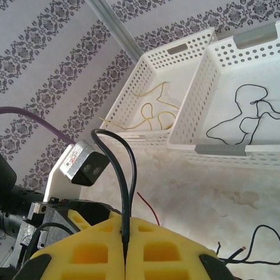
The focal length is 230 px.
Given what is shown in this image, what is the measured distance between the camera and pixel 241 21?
59.4 cm

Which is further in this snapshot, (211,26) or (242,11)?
(211,26)

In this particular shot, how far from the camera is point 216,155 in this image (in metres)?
0.378

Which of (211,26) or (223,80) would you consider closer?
(223,80)

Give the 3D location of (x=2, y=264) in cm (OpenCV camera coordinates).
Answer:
(-41.7, 37.7, 66.1)

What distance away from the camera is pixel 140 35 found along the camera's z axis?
0.822m

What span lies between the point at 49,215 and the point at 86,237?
0.133m

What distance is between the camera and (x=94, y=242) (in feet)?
0.230

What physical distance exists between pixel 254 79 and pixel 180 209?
12.73 inches

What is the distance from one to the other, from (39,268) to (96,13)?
87.0 cm

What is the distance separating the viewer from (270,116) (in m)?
0.438

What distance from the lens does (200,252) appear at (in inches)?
2.56

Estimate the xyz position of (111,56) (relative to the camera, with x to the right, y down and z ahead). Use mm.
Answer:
(-107, -306, 840)

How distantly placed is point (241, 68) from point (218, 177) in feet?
0.935

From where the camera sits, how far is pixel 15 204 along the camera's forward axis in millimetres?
243

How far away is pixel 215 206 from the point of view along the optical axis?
15.70 inches

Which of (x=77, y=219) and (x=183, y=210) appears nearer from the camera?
(x=77, y=219)
